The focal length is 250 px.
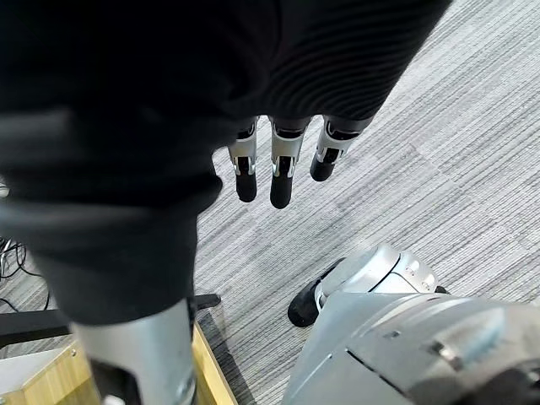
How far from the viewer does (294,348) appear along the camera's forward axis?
0.52 metres

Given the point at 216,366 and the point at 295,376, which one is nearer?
the point at 295,376

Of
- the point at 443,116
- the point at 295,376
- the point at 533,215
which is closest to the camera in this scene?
the point at 295,376

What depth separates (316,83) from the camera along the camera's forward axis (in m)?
0.07

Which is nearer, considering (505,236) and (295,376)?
(295,376)

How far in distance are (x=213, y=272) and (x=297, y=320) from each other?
22.5 cm

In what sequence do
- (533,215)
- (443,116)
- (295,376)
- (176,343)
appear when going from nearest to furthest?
1. (176,343)
2. (295,376)
3. (533,215)
4. (443,116)

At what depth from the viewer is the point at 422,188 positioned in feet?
1.64

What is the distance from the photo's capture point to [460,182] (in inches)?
18.90

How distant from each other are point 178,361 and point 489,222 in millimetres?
581

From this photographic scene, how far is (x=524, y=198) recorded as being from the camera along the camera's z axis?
1.451 ft

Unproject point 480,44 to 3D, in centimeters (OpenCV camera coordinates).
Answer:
(45.4, -35.3, 51.5)

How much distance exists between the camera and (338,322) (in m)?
0.15

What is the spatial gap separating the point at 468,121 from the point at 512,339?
22.81 inches

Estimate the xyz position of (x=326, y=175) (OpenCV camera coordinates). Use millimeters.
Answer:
(45, -27, 180)

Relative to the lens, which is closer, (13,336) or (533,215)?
(13,336)

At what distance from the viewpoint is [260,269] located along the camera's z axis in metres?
0.58

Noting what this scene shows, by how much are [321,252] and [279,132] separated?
44.2 cm

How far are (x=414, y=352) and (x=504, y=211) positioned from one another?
0.53m

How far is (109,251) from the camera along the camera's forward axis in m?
0.05

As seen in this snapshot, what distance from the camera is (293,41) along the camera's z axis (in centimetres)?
5.2

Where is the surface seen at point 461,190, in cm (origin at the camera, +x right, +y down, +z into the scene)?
(37.4, -4.4, 47.7)

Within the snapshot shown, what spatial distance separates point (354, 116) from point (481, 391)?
91 millimetres
